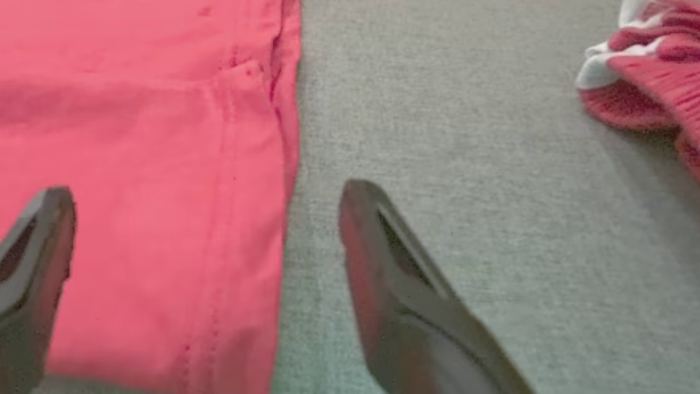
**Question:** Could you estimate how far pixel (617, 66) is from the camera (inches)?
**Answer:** 8.0 in.

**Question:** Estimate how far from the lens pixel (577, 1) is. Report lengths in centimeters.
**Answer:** 30.6 cm.

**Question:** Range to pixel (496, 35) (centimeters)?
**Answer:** 26.1 cm.

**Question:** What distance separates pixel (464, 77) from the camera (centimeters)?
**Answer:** 23.2 cm.

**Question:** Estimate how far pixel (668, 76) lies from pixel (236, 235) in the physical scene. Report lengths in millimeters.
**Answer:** 121 mm.

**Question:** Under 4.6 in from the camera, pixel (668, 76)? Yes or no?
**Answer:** No.

